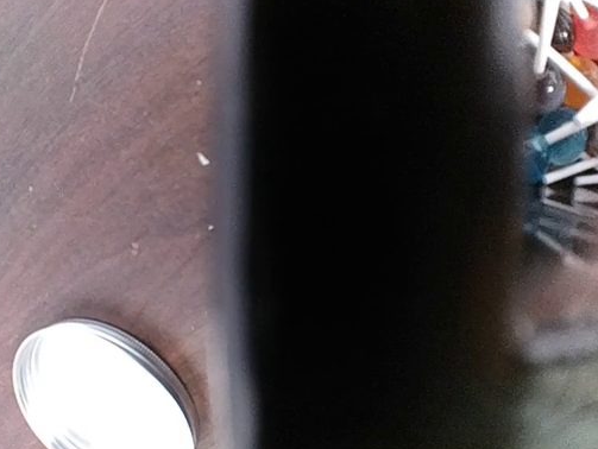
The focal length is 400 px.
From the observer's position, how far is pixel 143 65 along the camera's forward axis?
0.12 meters

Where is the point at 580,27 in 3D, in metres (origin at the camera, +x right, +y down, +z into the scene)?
(0.076, -0.055, 0.081)

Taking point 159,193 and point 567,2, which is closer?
point 567,2

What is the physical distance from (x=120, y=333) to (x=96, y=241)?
3.5cm

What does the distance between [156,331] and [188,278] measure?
1.03 inches

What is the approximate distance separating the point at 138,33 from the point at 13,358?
151 millimetres

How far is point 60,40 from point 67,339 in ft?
0.38

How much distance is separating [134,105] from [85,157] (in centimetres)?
2.6

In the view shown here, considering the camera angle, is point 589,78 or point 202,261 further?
point 202,261

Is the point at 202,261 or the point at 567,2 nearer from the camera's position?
the point at 567,2

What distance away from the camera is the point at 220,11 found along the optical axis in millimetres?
111

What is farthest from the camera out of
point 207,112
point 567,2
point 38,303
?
point 38,303

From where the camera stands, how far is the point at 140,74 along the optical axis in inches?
4.61

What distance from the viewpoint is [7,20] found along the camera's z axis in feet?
0.38

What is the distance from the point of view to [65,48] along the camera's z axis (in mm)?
116

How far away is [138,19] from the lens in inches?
4.46

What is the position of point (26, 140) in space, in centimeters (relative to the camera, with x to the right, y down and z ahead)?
(-10.2, -3.3, 12.5)

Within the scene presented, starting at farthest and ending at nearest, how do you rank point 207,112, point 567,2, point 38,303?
point 38,303 > point 207,112 > point 567,2

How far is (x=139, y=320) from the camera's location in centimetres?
13.6

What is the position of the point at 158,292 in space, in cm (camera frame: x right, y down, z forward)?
(-4.9, 2.3, 13.3)

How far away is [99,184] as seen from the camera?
0.413 feet

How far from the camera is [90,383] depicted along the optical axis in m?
0.14

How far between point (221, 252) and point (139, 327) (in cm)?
4.5
